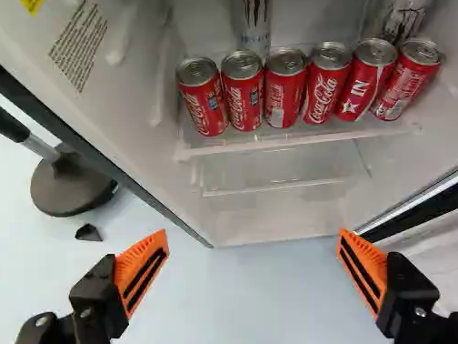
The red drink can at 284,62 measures 5 cm across.
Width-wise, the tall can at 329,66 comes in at 5 cm.
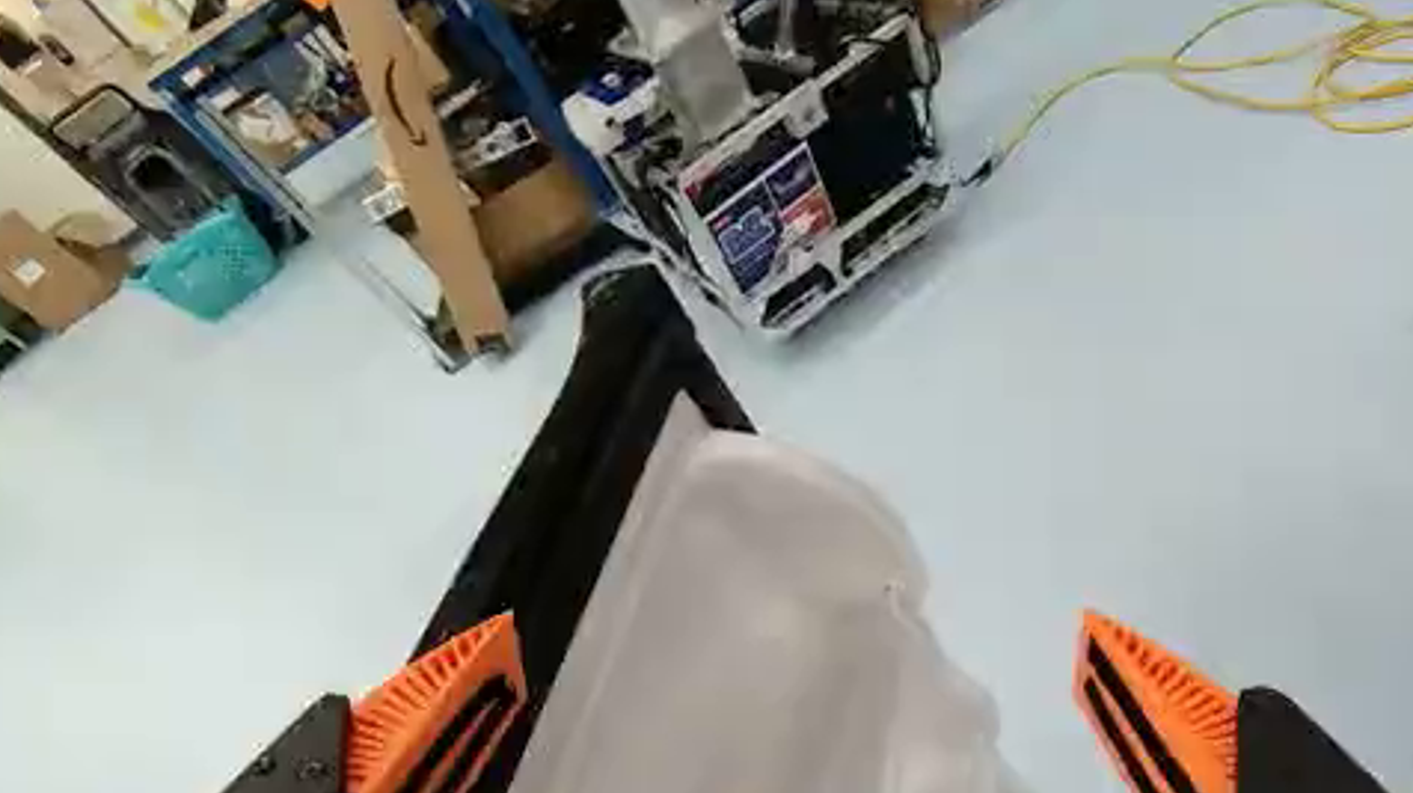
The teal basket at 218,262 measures 46 cm across.
